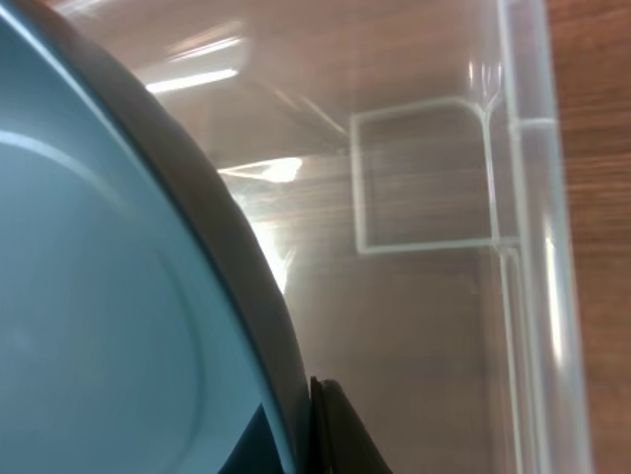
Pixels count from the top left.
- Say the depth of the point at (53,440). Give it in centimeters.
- 13.8 cm or so.
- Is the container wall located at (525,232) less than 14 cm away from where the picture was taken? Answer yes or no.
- no
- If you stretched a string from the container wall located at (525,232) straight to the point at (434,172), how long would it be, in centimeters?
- approx 5.5 cm
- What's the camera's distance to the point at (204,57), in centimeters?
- I'd say 31.5 cm.
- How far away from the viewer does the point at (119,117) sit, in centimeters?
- Looks like 6.6 cm.
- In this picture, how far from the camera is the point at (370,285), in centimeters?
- Roughly 25.8 cm.
